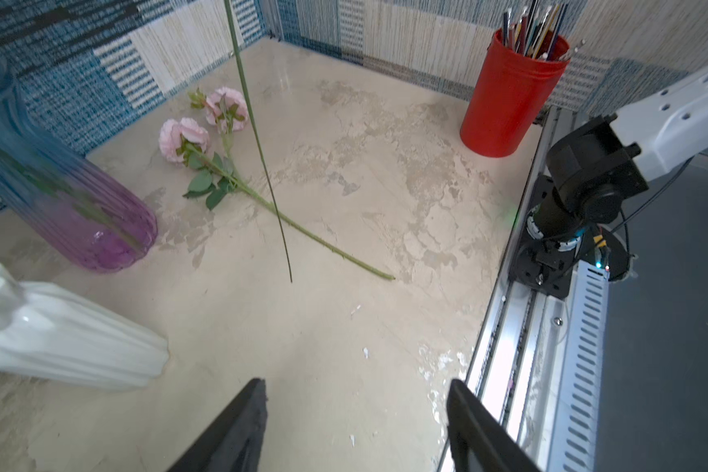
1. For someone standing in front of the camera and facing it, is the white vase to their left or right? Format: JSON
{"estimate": "right"}
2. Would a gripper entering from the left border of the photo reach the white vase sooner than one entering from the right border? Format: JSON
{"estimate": "yes"}
